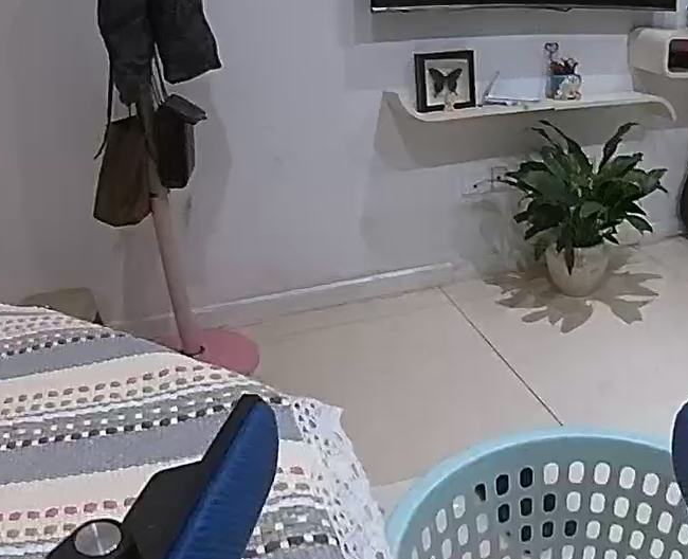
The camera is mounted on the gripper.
sensor-to-spot at 636,118 distance - 206 centimetres
the spot at 276,128 ↔ the spot at 636,118 distance - 124 centimetres
depth difference (the spot at 456,113 farther than the spot at 165,43) - 50 centimetres
the spot at 349,338 depth (from camera) - 191 centimetres
the spot at 38,51 camera distance - 162 centimetres
